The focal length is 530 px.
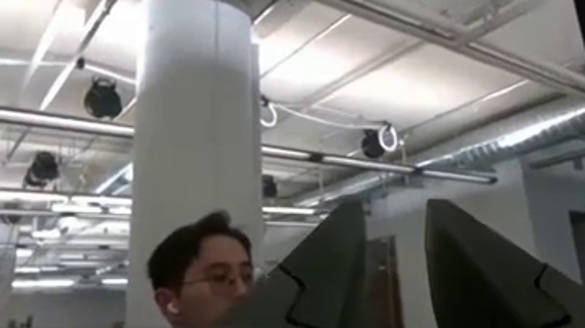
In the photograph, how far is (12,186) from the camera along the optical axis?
227.25 inches

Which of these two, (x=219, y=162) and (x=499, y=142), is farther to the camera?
(x=499, y=142)

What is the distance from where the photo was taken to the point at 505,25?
11.634ft

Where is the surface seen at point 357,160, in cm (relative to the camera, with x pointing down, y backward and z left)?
(-3.5, -531.0, -66.0)

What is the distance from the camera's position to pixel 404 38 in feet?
12.62

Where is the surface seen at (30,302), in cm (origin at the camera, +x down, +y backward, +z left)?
(140.0, -578.9, 263.7)

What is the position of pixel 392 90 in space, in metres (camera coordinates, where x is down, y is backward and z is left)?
(-0.660, -4.673, -0.909)

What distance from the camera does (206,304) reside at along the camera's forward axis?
0.98 metres

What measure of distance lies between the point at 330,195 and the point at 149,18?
330.0 centimetres

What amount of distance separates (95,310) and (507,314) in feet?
20.58

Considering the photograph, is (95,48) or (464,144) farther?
(464,144)

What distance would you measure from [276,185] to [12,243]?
2.76m

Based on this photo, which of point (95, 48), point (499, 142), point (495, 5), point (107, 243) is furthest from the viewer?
point (107, 243)

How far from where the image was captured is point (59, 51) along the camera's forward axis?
11.953ft

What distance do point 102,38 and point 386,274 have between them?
12.389 ft

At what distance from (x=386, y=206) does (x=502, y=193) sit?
1278 mm

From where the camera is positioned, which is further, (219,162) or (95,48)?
(95,48)

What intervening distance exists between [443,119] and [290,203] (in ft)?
6.39

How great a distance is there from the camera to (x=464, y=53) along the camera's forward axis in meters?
3.58

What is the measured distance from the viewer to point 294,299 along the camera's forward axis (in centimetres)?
6.6

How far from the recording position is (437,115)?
17.269 ft

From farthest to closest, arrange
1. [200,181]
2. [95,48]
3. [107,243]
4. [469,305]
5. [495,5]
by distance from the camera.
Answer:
[107,243] → [95,48] → [495,5] → [200,181] → [469,305]

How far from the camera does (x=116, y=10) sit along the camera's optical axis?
3.40 meters
